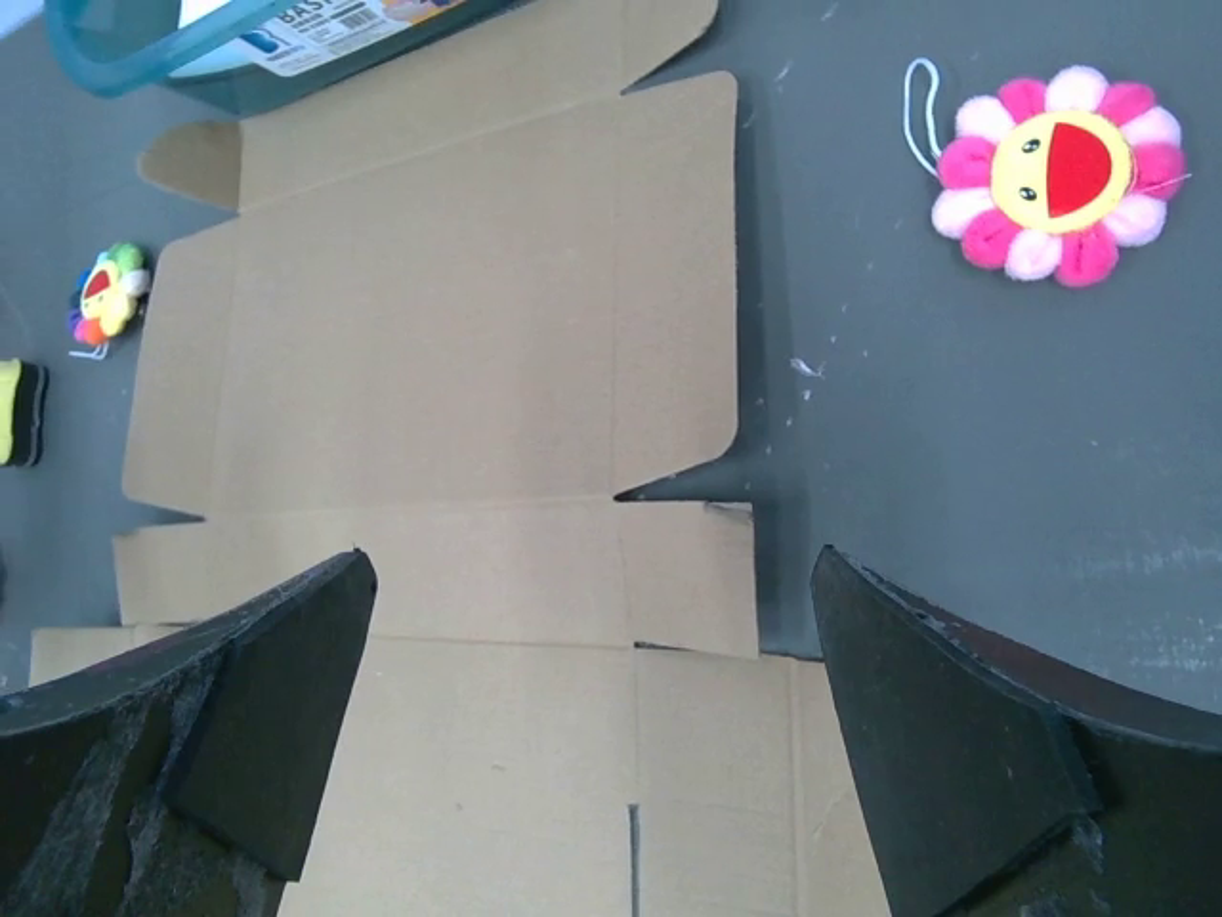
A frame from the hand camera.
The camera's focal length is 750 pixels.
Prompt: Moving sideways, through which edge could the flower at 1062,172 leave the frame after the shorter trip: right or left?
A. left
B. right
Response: B

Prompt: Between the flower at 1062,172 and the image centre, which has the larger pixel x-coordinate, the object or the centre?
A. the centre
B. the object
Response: B

